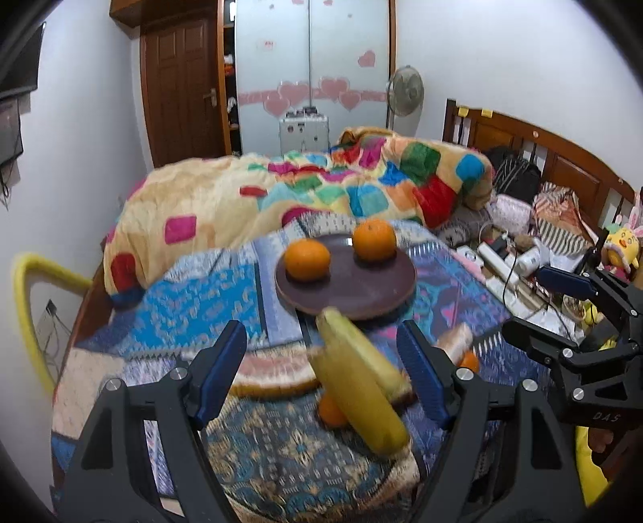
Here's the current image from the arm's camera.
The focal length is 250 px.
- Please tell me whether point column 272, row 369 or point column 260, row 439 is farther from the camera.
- point column 272, row 369
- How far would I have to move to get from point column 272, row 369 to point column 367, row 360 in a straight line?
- 3.5 inches
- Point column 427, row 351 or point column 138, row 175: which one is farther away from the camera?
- point column 138, row 175
